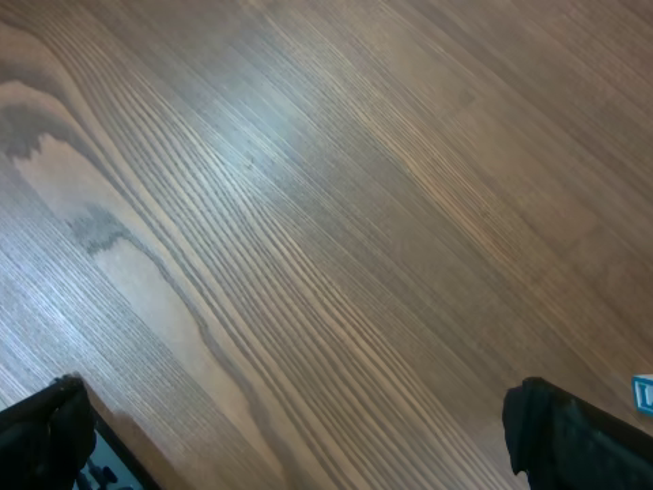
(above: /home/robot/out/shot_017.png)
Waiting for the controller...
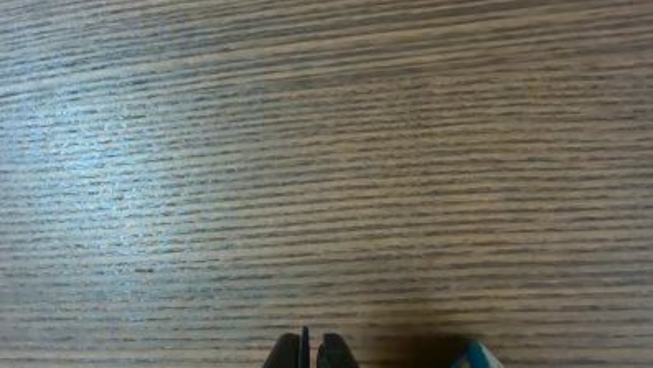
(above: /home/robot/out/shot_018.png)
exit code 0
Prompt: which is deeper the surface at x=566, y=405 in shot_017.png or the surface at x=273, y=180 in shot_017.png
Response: The surface at x=273, y=180 in shot_017.png.

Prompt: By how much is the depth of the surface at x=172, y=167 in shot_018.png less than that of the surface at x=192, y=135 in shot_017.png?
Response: 0.288 m.

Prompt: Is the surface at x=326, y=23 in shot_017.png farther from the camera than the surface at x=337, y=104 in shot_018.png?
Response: Yes.

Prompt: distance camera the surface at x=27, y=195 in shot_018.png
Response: ~0.134 m.

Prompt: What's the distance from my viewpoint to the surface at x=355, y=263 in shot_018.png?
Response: ~0.123 m.

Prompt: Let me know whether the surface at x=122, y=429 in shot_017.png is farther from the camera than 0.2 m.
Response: Yes.

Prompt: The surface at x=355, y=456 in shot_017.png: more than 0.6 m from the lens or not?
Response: No.

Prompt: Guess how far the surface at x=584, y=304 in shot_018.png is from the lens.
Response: ~0.116 m.

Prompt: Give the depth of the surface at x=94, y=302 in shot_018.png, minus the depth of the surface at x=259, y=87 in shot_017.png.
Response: -0.295 m.

